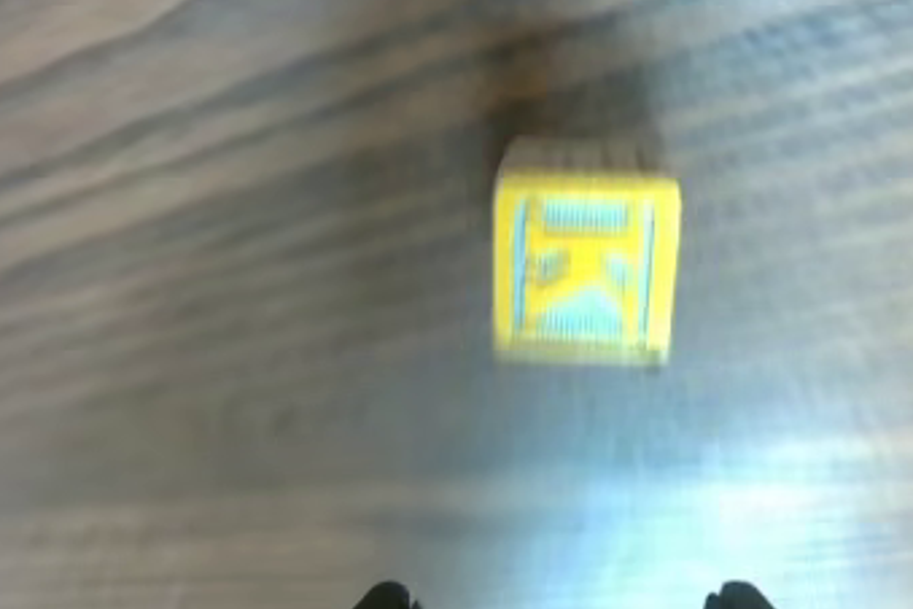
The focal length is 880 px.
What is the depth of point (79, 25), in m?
0.160
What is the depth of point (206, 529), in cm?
20.2
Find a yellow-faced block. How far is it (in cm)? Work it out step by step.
Position in the image: (585, 225)
Edge pixels: (493, 263), (673, 271)
Size in pixels = sqrt((673 - 493)**2 + (271 - 263)**2) = 180 px
True size ~ 2.9 cm
Distance = focal length * true size / size in pixels = 880 * 2.9 / 180 = 14.2 cm
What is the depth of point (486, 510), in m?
0.197
